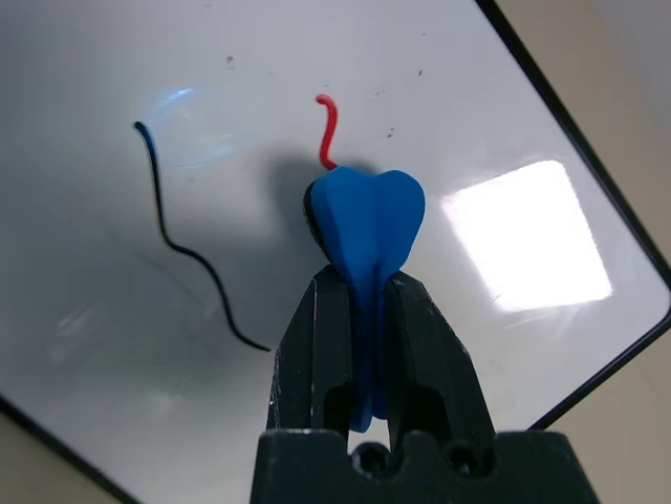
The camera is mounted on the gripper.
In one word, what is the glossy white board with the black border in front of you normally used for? Writing
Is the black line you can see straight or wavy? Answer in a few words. It is wavy
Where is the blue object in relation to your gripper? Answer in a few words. Between your gripper's fingers
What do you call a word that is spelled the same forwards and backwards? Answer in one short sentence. It is called a palindrome.
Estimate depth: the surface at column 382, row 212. 11.2 centimetres.
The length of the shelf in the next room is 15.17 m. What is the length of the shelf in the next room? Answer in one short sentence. The shelf in the next room is 15.17 m long.
